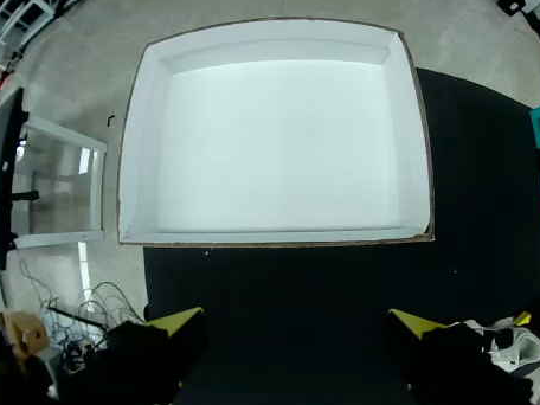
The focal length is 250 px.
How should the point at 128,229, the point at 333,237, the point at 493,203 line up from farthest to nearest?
the point at 493,203, the point at 128,229, the point at 333,237

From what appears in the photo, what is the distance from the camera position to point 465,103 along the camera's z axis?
1.095 feet

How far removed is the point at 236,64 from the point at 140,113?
0.576ft

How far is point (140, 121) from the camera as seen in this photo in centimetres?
31.1

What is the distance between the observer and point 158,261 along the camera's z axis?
0.368 m

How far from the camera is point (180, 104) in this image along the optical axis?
37.8 centimetres

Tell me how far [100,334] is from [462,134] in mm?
1820

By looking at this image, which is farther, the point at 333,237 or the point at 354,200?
the point at 354,200

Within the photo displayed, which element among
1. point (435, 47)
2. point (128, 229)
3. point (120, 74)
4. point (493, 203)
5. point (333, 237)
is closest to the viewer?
point (333, 237)

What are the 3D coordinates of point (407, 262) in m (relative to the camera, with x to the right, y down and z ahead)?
(0.208, 0.087, 0.328)

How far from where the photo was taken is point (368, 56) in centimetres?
33.3

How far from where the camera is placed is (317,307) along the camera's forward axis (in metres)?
0.338

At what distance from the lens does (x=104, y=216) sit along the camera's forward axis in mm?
1252

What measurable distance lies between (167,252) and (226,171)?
158 millimetres

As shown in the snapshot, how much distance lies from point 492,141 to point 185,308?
629 mm

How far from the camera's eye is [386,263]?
33.2 cm

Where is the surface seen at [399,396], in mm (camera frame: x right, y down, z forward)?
(233, 352, 307)

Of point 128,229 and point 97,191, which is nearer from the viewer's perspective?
point 128,229

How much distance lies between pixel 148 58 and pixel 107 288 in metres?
1.427

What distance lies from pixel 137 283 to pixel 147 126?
1.172m

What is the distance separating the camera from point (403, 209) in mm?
317

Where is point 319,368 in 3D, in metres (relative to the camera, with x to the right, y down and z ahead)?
(0.075, 0.266, 0.330)

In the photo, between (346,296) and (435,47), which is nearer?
(346,296)
